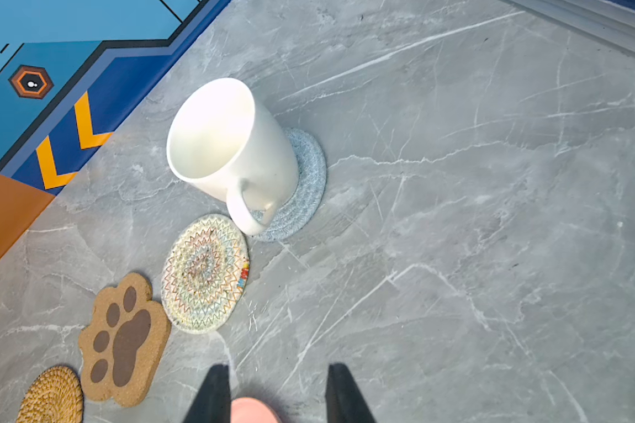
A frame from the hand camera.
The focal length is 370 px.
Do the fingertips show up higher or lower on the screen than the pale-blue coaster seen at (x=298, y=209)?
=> lower
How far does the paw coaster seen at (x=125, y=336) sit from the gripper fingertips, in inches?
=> around 13.5 in
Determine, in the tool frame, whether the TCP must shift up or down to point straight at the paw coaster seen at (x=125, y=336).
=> down
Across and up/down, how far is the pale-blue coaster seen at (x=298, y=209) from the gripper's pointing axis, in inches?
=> 0.6 in to the right, then 3.7 in down
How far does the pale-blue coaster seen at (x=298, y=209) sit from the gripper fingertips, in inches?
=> around 9.6 in
